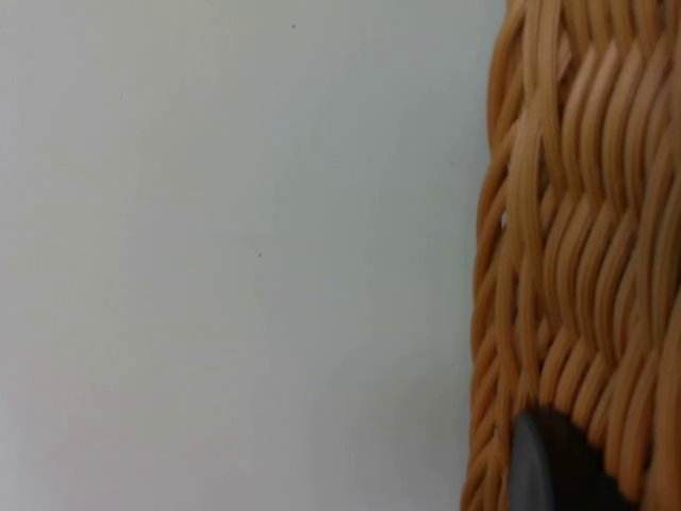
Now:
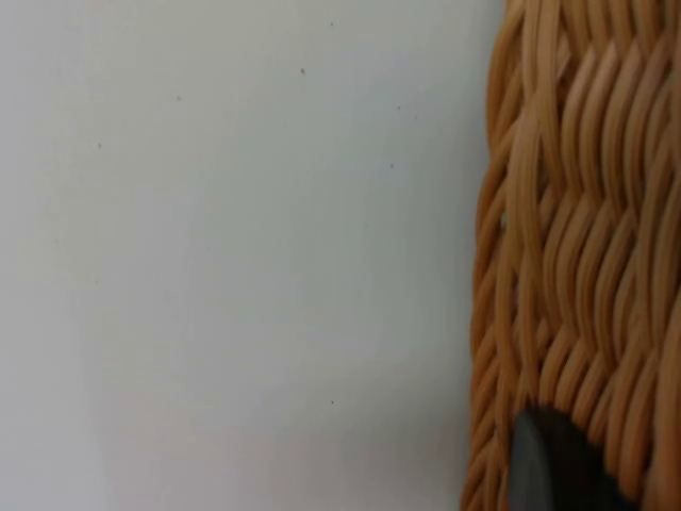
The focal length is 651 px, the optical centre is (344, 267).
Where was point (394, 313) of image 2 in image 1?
[307, 170]
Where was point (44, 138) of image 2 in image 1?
out of view
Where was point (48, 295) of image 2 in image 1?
out of view
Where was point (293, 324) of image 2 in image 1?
[209, 174]
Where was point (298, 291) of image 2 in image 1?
[210, 143]
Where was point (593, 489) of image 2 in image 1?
on the gripper
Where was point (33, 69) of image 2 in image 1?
out of view
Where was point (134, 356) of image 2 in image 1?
[59, 194]
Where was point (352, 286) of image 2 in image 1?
[263, 141]
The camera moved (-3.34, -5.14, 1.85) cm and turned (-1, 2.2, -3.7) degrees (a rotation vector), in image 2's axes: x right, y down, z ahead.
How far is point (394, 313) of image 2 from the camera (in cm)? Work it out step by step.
Same point in image 1: (307, 170)
Lens distortion: small
Without the rotation = (307, 170) rotated by (1, -2.2, 3.7) degrees = (288, 155)
Shift in y = 155 − 313 = -158 px
Pixels from centre = 155 − 267 = -112 px
Depth = (focal length × move down − pixels from centre × move ahead) / shift = (651 × (-5.14) − (-112) × 1.85) / (-158) = (-3346.14 − (-207.2)) / (-158) = -3138.94 / (-158) = 19.9 cm
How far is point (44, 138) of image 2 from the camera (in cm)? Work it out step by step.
Same point in image 1: out of view, so can't triangulate
Depth by eye ≈ 14.2 cm
